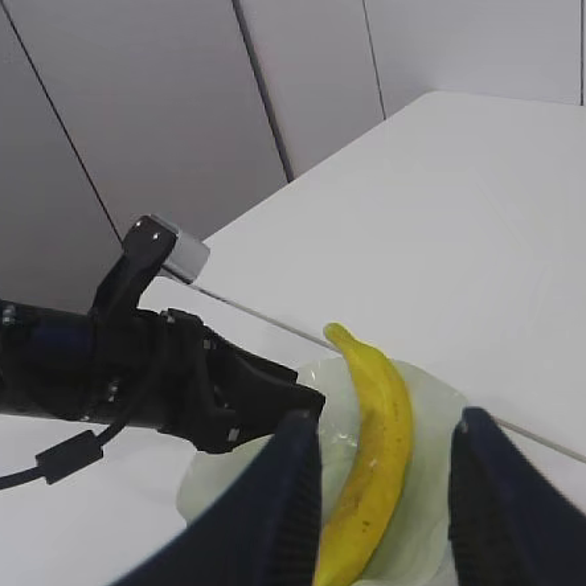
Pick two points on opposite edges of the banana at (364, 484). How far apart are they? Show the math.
True size ≈ 17.6 cm
Endpoints: (361, 576), (371, 346)
Apparent size = sqrt((371 - 361)^2 + (576 - 346)^2) = 230 px
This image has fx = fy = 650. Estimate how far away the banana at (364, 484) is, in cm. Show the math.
Depth = focal length * true size / apparent size = 650 * 17.6 / 230 = 49.7 cm
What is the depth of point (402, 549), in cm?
45.5
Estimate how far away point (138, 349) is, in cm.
40.3
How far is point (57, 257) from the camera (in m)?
1.330
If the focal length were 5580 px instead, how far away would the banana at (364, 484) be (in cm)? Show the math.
Depth = focal length * true size / apparent size = 5580 * 17.6 / 230 = 427.0 cm
